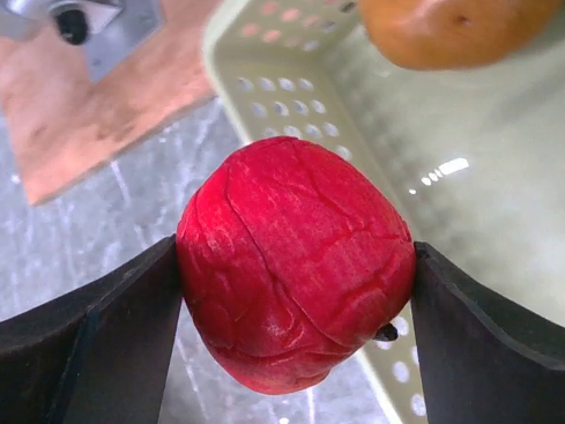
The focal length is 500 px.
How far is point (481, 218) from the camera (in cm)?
25.0
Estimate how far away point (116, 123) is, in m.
0.402
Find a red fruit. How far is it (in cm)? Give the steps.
Pixel: (298, 252)
Edge pixels: (202, 339), (369, 182)
Apparent size = √((369 − 202)² + (339 − 182)²) = 229 px
Real size ≈ 5.7 cm
Depth = focal length × real size / apparent size = 500 × 5.7 / 229 = 12.4 cm
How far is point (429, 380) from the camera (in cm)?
11.9
